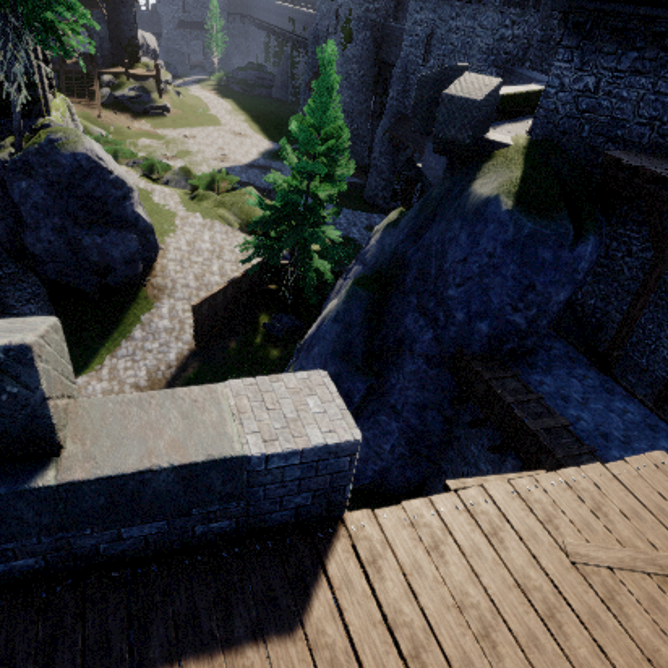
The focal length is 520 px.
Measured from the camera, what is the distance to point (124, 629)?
3545 mm

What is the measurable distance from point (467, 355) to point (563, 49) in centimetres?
884

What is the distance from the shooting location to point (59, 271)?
2179 cm

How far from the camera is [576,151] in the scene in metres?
16.4

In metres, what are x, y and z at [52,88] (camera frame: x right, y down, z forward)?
(-13.74, -11.69, 26.52)

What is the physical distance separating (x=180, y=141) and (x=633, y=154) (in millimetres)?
44723

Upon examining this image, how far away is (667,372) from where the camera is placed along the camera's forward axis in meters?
17.0

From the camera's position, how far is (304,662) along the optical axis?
3.51 m

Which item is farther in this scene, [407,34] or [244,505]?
[407,34]

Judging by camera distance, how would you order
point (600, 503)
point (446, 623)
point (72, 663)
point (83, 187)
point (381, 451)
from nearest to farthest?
point (72, 663), point (446, 623), point (600, 503), point (381, 451), point (83, 187)

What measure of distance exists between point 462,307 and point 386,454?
212 inches

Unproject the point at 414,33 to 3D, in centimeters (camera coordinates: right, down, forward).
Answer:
(523, -1975, 3832)

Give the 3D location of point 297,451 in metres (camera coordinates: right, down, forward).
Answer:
(-0.30, 0.96, 4.06)

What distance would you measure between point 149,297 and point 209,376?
534 cm

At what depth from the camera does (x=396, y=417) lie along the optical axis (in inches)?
662

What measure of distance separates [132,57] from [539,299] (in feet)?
196

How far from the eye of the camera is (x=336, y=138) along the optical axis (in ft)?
75.8

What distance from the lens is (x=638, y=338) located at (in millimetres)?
17968

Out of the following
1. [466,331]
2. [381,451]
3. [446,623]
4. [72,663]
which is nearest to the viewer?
[72,663]

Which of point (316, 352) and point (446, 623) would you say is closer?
point (446, 623)

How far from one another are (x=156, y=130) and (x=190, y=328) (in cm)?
3769

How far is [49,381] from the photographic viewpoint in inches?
138
